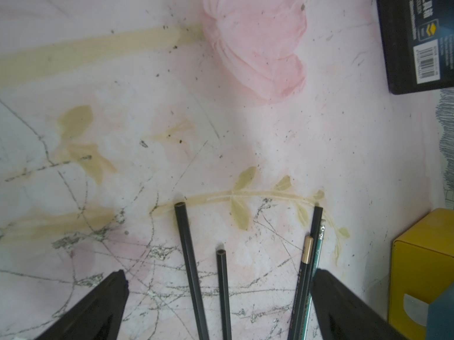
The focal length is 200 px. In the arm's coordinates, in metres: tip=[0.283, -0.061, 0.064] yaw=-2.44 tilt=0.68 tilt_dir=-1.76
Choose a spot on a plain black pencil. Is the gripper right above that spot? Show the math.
Plain black pencil: at (296, 322)
Going straight down, the gripper lands at: (185, 248)
Gap right in the image ≈ 0.120 m
Gap up in the image ≈ -0.103 m
Image right, in the arm's axes = (cos(yaw), sin(yaw)) = (cos(-2.44), sin(-2.44)) = (-0.764, -0.645)
Image up, in the arm's axes = (-sin(yaw), cos(yaw)) = (0.645, -0.764)
Move = gap right · image right + gap up · image up = 0.120 · (-0.764, -0.645) + (-0.103) · (0.645, -0.764) = (-0.158, 0.001) m
Target = tip + move = (0.283, -0.061) + (-0.158, 0.001) = (0.125, -0.060) m
Length of the move = √((-0.158)² + 0.001²) = 0.158 m
Lined up (within 0.02 m)? 0.158 ≥ 0.02, so no
